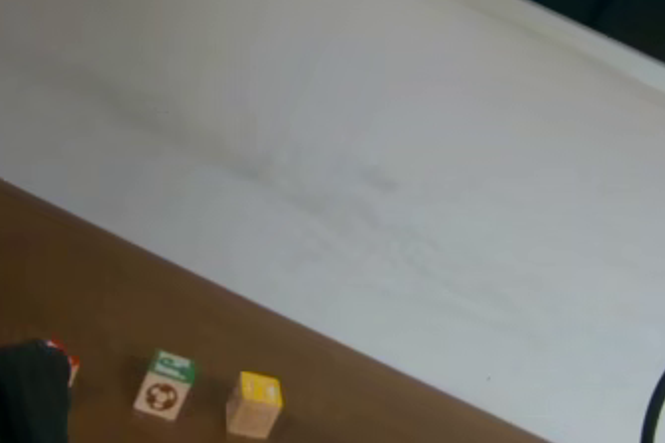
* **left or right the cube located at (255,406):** Left.
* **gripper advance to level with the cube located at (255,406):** 10.1 inches.
